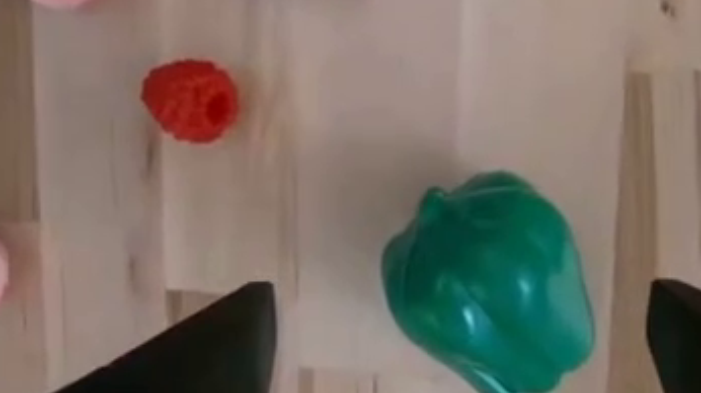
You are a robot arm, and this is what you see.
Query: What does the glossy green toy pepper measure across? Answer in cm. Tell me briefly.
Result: Around 5.3cm across.
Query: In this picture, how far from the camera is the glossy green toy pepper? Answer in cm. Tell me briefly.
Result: 14.2cm or so.
